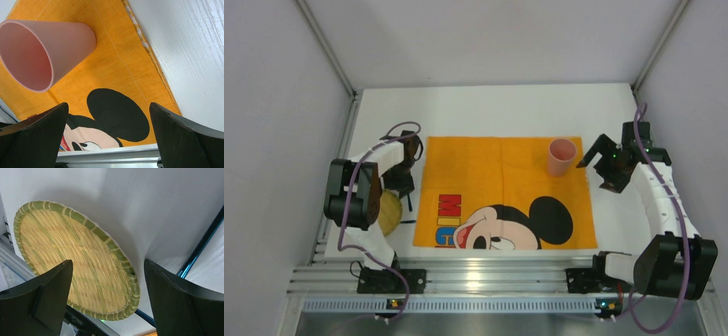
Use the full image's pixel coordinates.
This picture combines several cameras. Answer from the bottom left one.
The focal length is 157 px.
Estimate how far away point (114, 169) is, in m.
0.115
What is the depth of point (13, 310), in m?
0.058
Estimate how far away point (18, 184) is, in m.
0.187
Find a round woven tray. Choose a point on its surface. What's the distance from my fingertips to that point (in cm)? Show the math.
Where the fingertips would meet: pixel (108, 263), depth: about 14.9 cm
Round woven tray: pixel (77, 263), depth: about 17.8 cm
Forward = object depth - fingertip depth = 17.8 - 14.9 = 2.9 cm
Right of the fingertips: about -3.4 cm
Down from the fingertips: about 0.4 cm
Straight-line distance = sqrt(forward^2 + right^2 + down^2) = sqrt(2.9^2 + (-3.4)^2 + 0.4^2) = 4.5 cm
